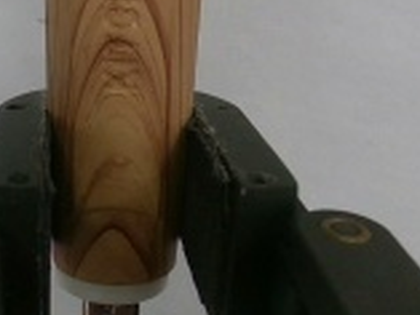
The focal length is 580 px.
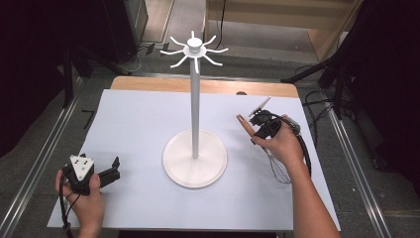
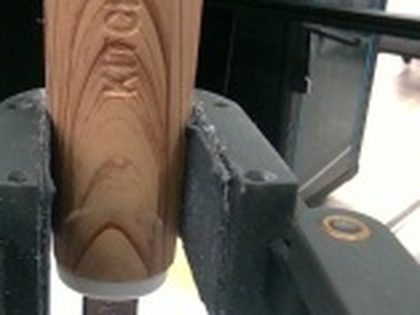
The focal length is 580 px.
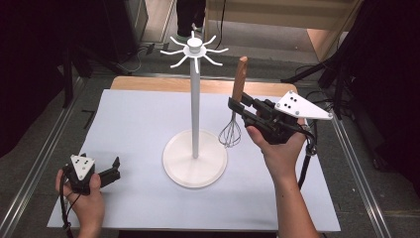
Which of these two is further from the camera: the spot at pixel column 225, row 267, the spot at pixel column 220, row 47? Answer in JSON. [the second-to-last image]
{"value": "spot at pixel column 220, row 47"}
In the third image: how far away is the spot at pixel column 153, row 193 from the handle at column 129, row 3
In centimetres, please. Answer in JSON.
{"value_cm": 3.0}
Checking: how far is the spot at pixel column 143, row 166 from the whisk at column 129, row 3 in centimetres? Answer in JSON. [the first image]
{"value_cm": 2.4}
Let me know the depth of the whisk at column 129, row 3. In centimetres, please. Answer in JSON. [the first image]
{"value_cm": 8.1}
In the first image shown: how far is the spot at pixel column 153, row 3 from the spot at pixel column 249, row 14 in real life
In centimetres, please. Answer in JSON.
{"value_cm": 6.9}
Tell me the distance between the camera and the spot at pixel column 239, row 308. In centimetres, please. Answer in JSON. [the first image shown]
{"value_cm": 8.3}
